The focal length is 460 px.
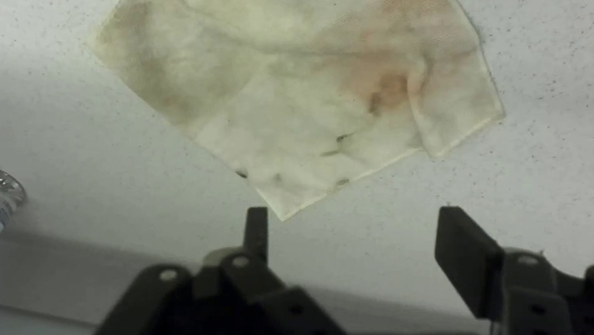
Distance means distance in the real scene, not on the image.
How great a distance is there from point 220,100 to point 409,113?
0.177 m

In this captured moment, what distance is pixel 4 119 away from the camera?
0.505 meters

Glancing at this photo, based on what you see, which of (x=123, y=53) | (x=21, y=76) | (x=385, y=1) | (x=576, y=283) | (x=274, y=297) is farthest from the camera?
(x=21, y=76)

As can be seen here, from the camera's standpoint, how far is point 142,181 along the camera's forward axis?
0.548 meters

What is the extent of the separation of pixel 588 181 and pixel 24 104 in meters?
0.584

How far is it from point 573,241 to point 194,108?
436 millimetres

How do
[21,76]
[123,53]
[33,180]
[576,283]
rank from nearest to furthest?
[576,283]
[123,53]
[21,76]
[33,180]

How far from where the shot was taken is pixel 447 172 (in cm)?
47.0

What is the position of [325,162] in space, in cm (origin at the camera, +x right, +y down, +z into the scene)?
(3.0, -0.5, 48.1)

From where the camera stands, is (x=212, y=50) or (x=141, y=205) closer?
(x=212, y=50)

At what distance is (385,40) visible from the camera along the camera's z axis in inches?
14.75

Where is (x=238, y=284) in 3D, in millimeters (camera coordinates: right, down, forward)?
(-14, 29, 112)

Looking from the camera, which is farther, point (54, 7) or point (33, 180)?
point (33, 180)

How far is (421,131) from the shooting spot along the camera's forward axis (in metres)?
0.435

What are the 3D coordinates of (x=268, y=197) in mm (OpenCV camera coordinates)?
(-34, 35, 535)

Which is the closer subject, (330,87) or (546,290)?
(546,290)

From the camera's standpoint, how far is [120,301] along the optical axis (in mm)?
102

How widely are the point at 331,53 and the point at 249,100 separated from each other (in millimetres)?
93

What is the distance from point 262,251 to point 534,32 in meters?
0.316

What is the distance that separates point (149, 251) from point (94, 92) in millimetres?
294

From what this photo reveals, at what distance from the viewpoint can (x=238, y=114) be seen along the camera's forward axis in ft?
1.469

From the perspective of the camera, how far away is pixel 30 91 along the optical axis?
0.467 metres

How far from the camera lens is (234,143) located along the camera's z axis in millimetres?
477
